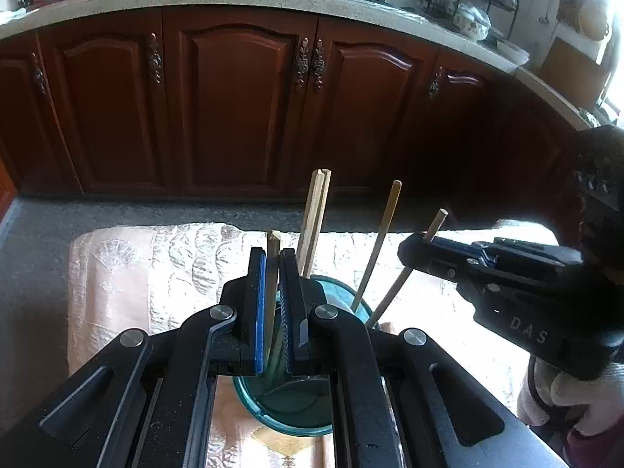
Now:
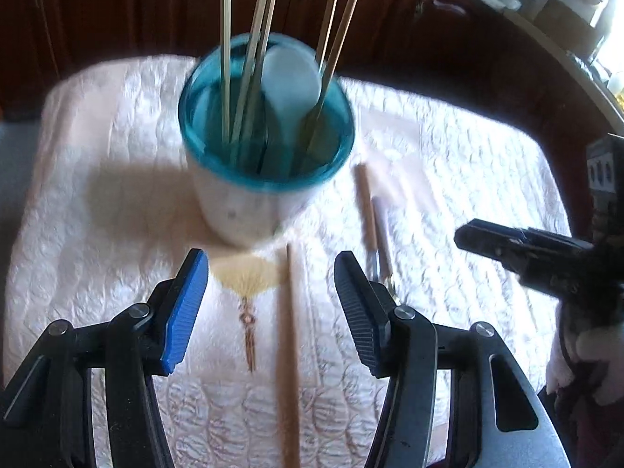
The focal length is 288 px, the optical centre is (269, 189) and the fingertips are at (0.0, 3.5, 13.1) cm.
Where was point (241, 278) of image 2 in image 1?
[284, 444]
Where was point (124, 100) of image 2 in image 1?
[156, 283]
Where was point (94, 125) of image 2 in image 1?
[130, 311]
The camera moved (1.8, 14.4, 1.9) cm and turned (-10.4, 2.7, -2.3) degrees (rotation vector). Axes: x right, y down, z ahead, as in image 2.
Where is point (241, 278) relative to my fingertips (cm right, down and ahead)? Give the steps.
In image 1: (284, 444)
Lens distortion: too large to triangulate
Depth ~ 23.2 cm
Right of the camera ~ -2.3 cm
Down from the camera ~ 7.4 cm
From the fingertips = (right, down, depth) - fingertips = (-2.3, 7.4, 23.2) - (0.0, 3.5, 13.1) = (-2.3, 3.9, 10.1) cm
Would closing now pinch that exact spot? no
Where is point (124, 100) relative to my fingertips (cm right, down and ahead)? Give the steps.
In image 1: (156, 283)
Lens distortion: too large to triangulate
Depth ~ 27.7 cm
Right of the camera ~ -16.0 cm
Down from the camera ~ -9.8 cm
From the fingertips = (right, down, depth) - fingertips = (-16.0, -9.8, 27.7) - (0.0, 3.5, 13.1) = (-16.0, -13.3, 14.6) cm
Would closing now pinch that exact spot? no
